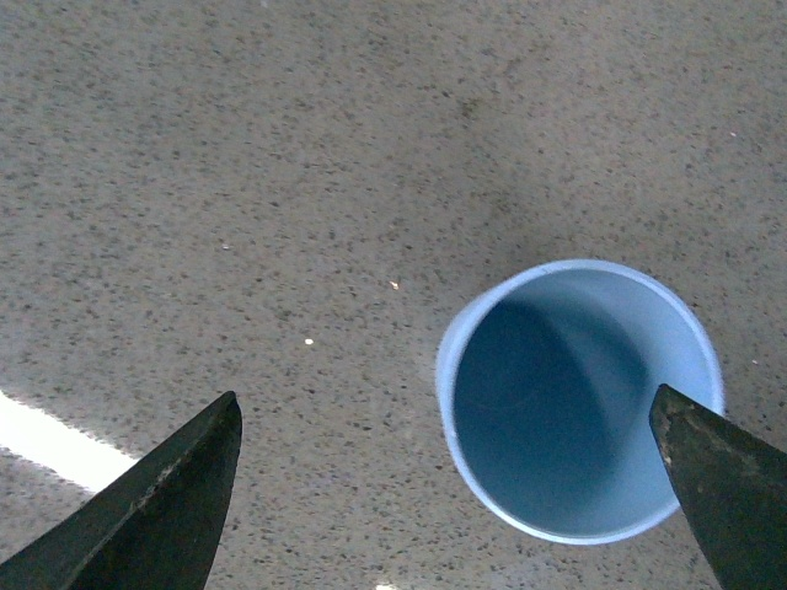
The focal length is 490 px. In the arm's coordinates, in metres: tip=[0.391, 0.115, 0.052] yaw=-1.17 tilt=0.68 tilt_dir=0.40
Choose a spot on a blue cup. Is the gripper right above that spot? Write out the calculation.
Blue cup: pixel (556, 361)
Going straight down, the gripper lands at: (404, 391)
Gap right in the image: about 0.072 m
Gap up in the image: about 0.016 m
Image right, in the arm's axes = (cos(yaw), sin(yaw)) = (cos(-1.17), sin(-1.17)) = (0.390, -0.921)
Image up, in the arm's axes = (-sin(yaw), cos(yaw)) = (0.921, 0.390)
Move = gap right * image right + gap up * image up = 0.072 * (0.390, -0.921) + 0.016 * (0.921, 0.390) = (0.043, -0.060) m
New position = tip + move = (0.391, 0.115) + (0.043, -0.060) = (0.434, 0.055) m
Length of the move = sqrt(0.043^2 + (-0.060)^2) = 0.074 m
Lined up (within 0.02 m)? 0.074 >= 0.02, so no
